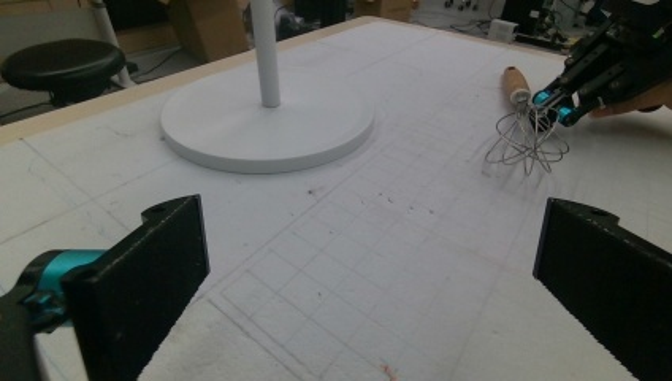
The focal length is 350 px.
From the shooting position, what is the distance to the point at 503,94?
0.42 m

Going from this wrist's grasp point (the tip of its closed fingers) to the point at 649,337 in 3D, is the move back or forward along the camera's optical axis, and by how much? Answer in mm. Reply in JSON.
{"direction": "back", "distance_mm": 52}

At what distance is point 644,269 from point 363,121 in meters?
0.28

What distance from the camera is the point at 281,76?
0.41 meters

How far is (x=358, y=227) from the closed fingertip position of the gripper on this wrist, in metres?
0.12

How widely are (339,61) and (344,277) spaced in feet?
1.23

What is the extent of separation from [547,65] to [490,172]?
339 millimetres

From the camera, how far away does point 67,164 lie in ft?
0.90

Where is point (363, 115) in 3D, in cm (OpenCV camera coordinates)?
(2.7, -7.4, 33.7)

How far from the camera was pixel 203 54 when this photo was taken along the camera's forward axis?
2.10 m

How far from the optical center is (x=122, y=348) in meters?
0.06

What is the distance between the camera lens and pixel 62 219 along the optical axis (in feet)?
0.74

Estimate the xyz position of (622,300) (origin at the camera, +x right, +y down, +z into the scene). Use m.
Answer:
(0.056, 0.022, 0.067)

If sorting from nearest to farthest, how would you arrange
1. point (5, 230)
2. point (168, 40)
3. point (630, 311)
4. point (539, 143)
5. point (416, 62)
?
1. point (630, 311)
2. point (5, 230)
3. point (539, 143)
4. point (416, 62)
5. point (168, 40)

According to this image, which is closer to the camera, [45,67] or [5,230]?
[5,230]

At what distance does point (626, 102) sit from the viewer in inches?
12.13

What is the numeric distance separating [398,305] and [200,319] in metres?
0.10

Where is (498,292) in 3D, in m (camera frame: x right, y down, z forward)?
(0.092, 0.058, 0.194)

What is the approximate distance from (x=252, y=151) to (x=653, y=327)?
255 millimetres

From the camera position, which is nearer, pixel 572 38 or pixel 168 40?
pixel 168 40

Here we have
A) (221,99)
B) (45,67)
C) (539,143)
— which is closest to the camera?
(539,143)

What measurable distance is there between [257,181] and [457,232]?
0.15m

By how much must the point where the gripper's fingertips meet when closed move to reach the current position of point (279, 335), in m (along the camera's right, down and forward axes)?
(-0.037, 0.064, 0.056)

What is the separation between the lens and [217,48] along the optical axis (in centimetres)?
208.9

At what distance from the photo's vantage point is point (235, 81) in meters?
0.39

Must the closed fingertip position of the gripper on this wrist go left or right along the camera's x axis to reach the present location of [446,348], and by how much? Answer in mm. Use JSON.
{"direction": "right", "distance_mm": 44}
